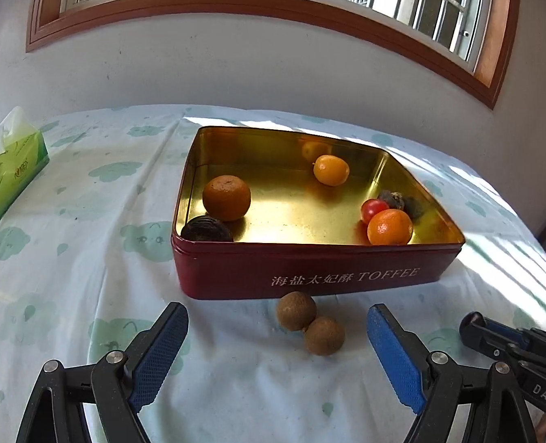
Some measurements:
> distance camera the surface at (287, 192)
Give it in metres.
The camera is 0.263 metres from the surface at (287, 192).
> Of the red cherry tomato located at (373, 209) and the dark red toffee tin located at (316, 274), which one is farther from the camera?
The more distant is the red cherry tomato.
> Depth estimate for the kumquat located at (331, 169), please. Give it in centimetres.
Close to 26.3 centimetres.
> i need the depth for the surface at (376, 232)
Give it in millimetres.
199 millimetres.
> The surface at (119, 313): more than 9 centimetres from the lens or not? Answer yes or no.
yes
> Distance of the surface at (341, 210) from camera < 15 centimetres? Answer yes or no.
no
